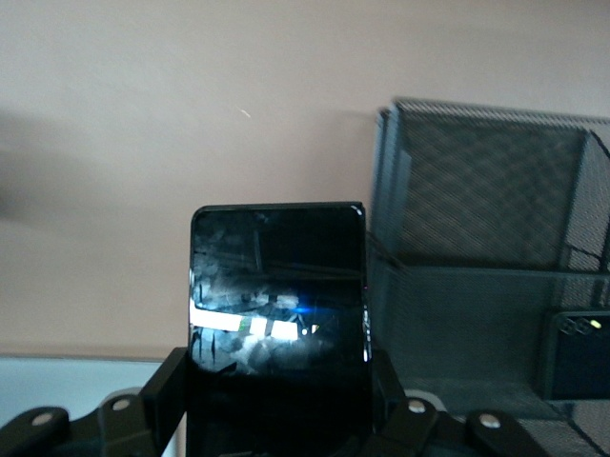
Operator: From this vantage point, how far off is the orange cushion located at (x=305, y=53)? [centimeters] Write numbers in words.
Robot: not found
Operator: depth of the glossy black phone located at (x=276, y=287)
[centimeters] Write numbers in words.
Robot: fourteen centimetres
